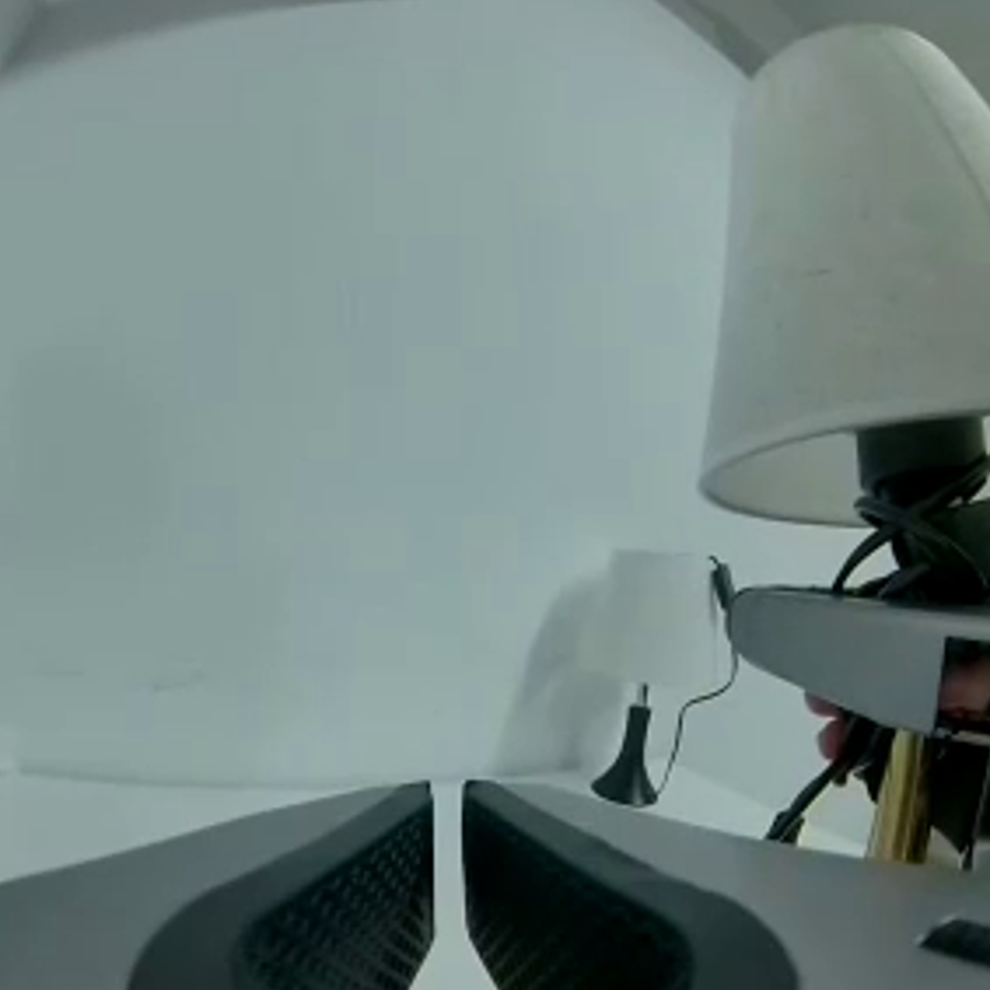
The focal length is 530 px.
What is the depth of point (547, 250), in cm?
78.6
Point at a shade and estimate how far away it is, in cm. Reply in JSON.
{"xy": [652, 627], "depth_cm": 66.8}
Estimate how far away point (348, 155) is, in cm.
64.1
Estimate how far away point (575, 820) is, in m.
0.084
